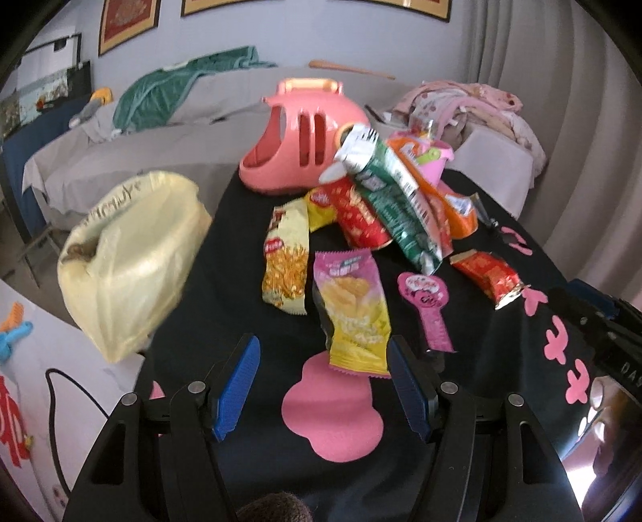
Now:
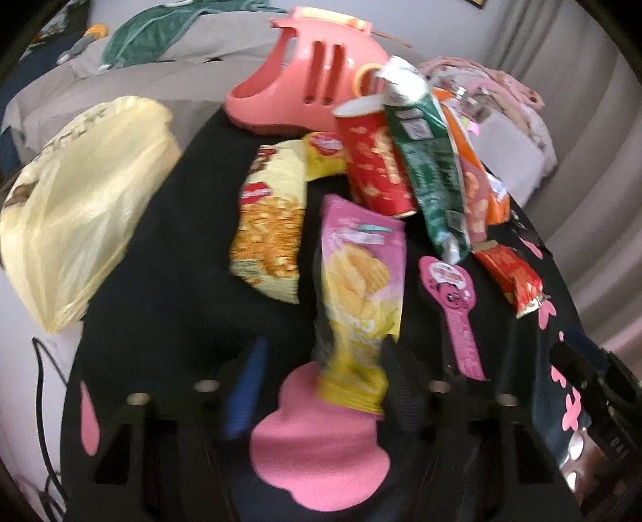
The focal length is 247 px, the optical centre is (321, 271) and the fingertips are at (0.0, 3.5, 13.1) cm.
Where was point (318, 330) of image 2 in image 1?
[324, 330]
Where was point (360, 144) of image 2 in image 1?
[341, 200]
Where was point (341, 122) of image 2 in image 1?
[324, 186]
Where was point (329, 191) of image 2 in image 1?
[326, 237]
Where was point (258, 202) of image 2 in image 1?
[276, 252]
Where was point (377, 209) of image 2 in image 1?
[364, 243]
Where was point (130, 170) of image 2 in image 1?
[177, 234]
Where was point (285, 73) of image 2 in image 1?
[281, 144]
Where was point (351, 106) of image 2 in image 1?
[329, 173]
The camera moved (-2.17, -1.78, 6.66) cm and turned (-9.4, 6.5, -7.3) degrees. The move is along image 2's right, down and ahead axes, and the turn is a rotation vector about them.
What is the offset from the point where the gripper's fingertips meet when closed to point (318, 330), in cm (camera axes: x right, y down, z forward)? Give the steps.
In image 1: (324, 330)
Lens distortion: small
Corrected for the turn = (324, 330) rotated by (9.4, -6.5, 7.3) degrees = (291, 287)
Shift in y = 287 - 330 = -43 px
Pixels from centre = 287 - 271 = 16 px
Depth = (focal length * move down - pixels from centre * move ahead) / shift = (247 * (-1.78) - 16 * 6.66) / (-43) = (-439.66 - 106.56) / (-43) = -546.22 / (-43) = 12.7 cm
Right of the camera = (x - centre x) * depth / focal length = (318 - 321) * 12.7 / 247 = -0.2 cm
Down from the camera = (y - centre y) * depth / focal length = (330 - 271) * 12.7 / 247 = 3.0 cm
From the fingertips = (right, down, depth) - fingertips = (-0.2, 3.0, 12.7) - (0.0, 3.5, 13.1) = (-0.2, -0.5, -0.4) cm
Between the fingers? yes
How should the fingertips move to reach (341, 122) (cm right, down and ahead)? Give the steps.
In image 1: (324, 186)
Lens distortion: noticeable, but triangulation still works here
Corrected for the turn = (324, 186) rotated by (9.4, -6.5, 7.3) degrees = (309, 137)
Shift in x = 309 - 341 = -32 px
Pixels from centre = 309 - 321 = -12 px
Depth = (focal length * move right - pixels from centre * move ahead) / shift = (247 * (-2.17) - (-12) * 6.66) / (-32) = (-535.99 - (-79.92)) / (-32) = -456.07 / (-32) = 14.3 cm
Right of the camera: about 1.3 cm
Down from the camera: about -10.0 cm
From the fingertips = (right, down, depth) - fingertips = (1.3, -10.0, 14.3) - (0.0, 3.5, 13.1) = (1.3, -13.5, 1.2) cm
Between the fingers? no
